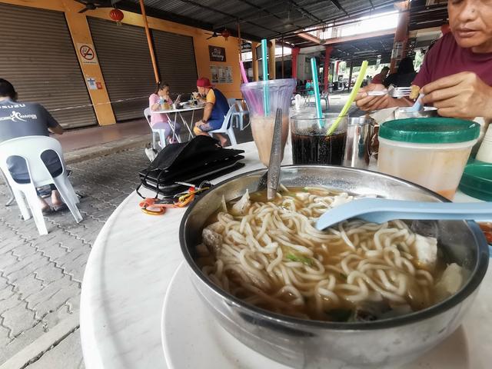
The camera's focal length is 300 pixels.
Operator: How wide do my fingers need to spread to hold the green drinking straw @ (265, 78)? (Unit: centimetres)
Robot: About 0.7 centimetres
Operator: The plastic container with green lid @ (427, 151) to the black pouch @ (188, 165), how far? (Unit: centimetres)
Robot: About 32.9 centimetres
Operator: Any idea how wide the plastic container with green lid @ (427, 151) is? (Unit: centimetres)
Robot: About 10.8 centimetres
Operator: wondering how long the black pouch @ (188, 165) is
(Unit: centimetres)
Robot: About 17.2 centimetres
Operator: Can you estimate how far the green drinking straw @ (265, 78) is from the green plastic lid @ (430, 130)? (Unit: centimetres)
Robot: About 24.2 centimetres
